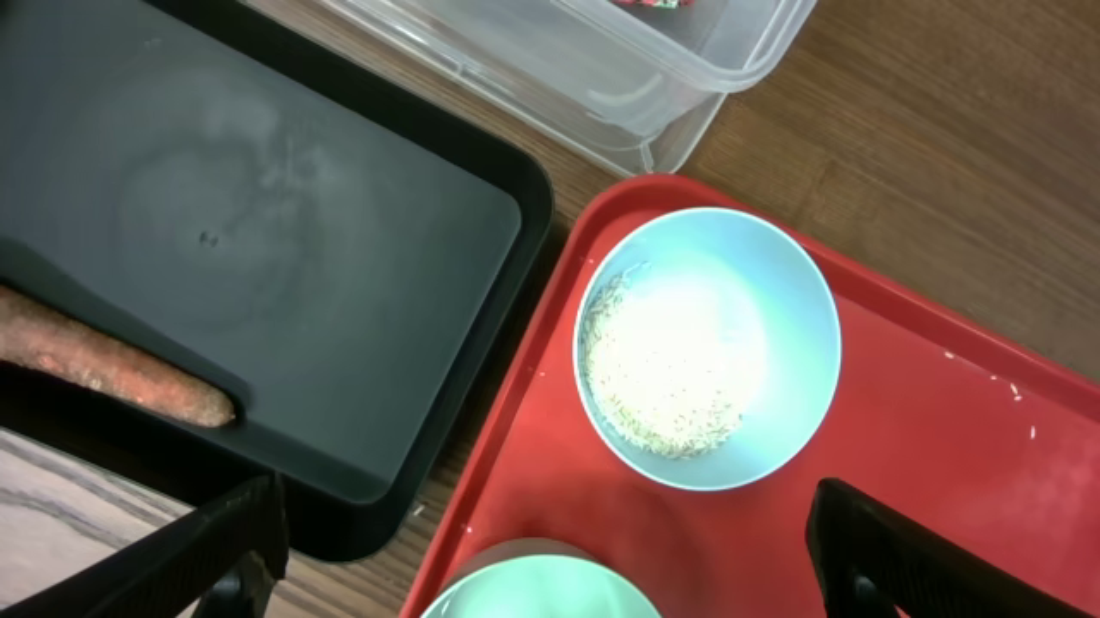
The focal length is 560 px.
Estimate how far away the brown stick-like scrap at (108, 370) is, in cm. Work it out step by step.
Physical size ≈ 2.1 cm
Edge pixels: (99, 390), (122, 342)
Size in pixels = √((122 - 99)² + (390 - 342)²) = 53 px
Distance = focal length · physical size / size in pixels = 560 · 2.1 / 53 = 22.2 cm
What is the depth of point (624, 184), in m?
0.260
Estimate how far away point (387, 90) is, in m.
0.229
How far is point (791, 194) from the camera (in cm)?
29.1
